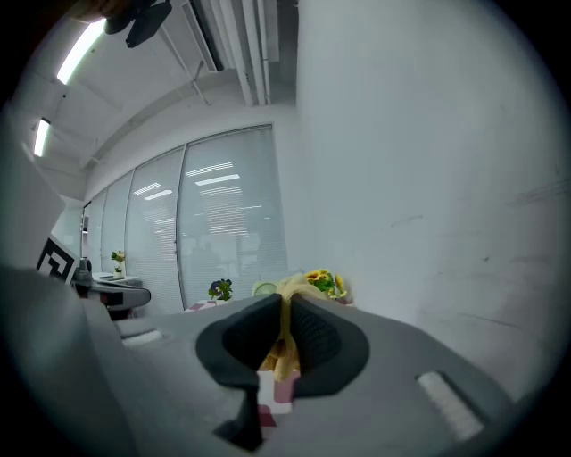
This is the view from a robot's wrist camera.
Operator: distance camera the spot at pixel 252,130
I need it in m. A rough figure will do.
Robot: 1.26m.
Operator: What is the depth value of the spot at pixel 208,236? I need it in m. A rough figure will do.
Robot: 1.11m.
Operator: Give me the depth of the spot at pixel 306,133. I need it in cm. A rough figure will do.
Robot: 98cm.
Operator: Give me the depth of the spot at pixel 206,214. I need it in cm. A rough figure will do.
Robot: 113cm.
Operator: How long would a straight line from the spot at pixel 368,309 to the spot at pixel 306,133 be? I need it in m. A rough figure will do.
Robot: 1.23m.
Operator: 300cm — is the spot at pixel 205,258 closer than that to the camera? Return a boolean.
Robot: True
